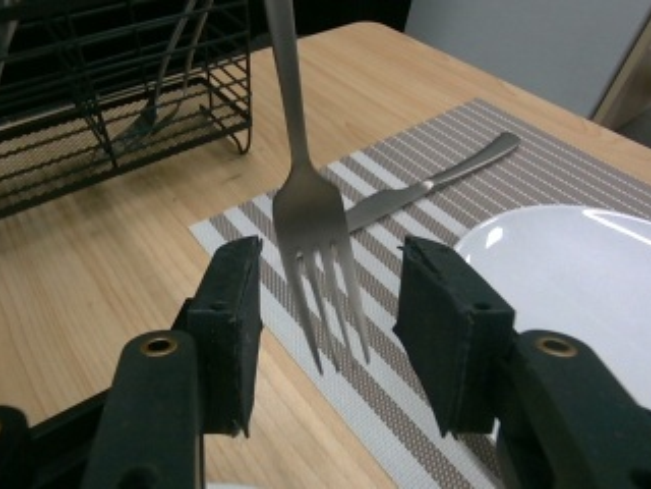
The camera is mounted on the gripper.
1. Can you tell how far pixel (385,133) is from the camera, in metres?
0.370 m
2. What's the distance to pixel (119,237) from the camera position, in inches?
10.6 in
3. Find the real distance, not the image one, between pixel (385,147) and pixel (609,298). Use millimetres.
183 mm
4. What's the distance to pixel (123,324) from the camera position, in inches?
9.0 in
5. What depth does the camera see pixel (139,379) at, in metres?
0.058 m
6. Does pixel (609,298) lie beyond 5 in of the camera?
yes
